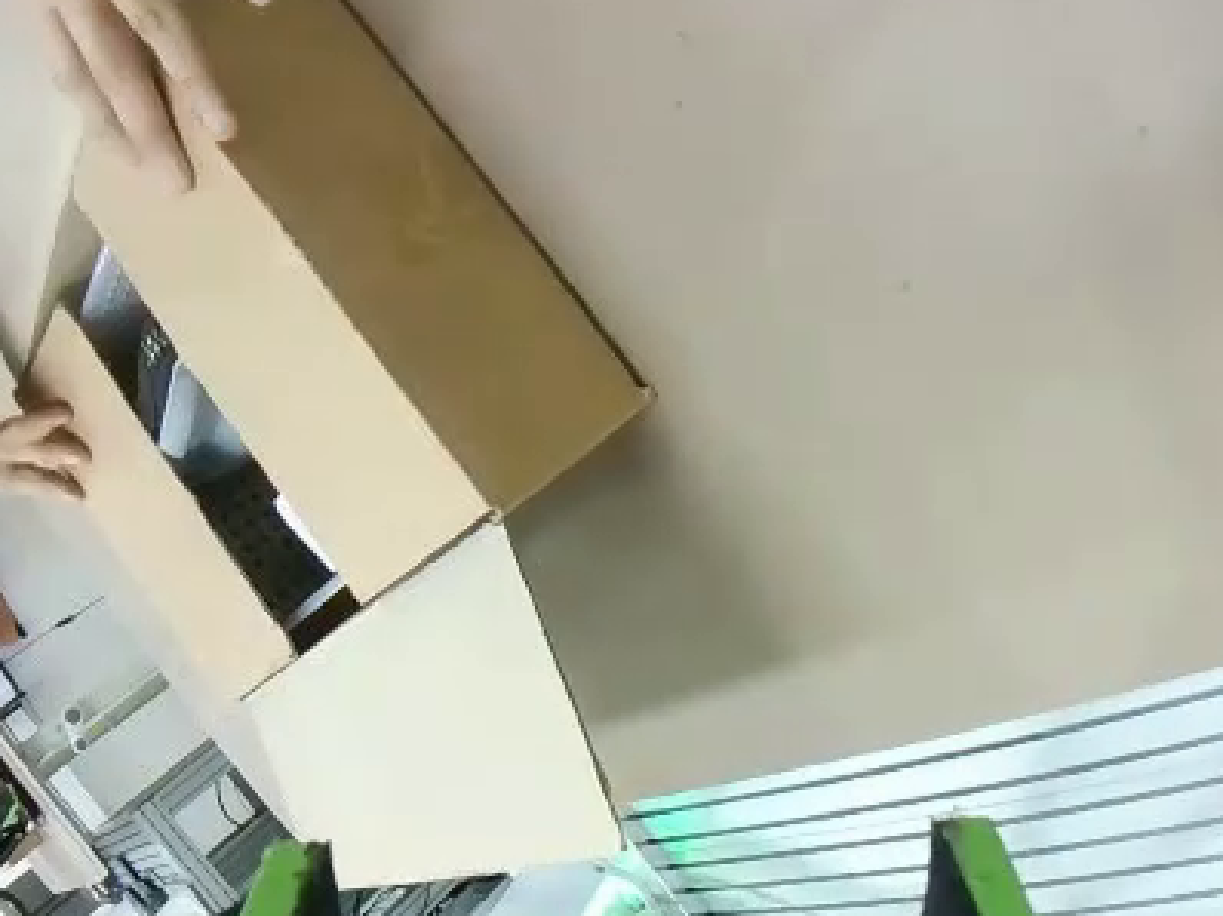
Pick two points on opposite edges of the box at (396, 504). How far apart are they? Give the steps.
Physical size ≈ 30.8 cm
Endpoints: (196, 185), (613, 849)
Size in pixels = √((613 - 196)² + (849 - 185)²) = 784 px
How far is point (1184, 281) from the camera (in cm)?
29.5
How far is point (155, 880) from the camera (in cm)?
218.6
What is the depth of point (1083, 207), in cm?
30.4
